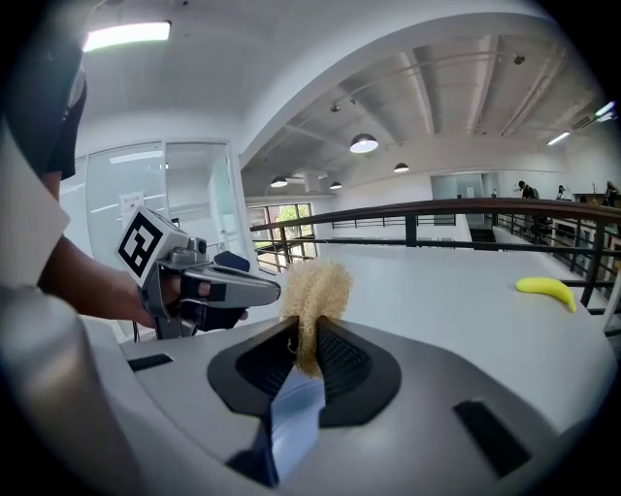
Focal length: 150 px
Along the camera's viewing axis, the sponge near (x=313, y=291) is 11.2 centimeters out.
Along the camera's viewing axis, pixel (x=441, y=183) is 415.4 centimeters out.
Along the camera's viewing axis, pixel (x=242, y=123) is 183.6 centimeters out.
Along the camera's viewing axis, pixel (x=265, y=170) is 508.4 centimeters out.
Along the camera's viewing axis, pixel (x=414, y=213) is 71.4 centimeters out.
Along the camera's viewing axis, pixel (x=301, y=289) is 11.7 centimeters out.
